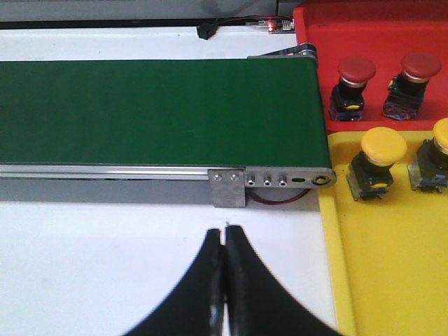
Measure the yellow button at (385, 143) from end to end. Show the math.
Actual size ≈ 3.6 cm
Edge pixels: (367, 155), (400, 134)
Apparent size = √((400 - 367)² + (155 - 134)²) = 39 px
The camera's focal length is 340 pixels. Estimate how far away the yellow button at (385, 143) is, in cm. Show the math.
Distance from the camera = focal length · actual size / apparent size = 340 · 3.6 / 39 = 31.4 cm
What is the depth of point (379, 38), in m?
0.506
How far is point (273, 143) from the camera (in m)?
0.319
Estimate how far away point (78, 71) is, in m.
0.399
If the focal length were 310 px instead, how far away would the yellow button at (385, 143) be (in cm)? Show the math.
Distance from the camera = focal length · actual size / apparent size = 310 · 3.6 / 39 = 28.6 cm
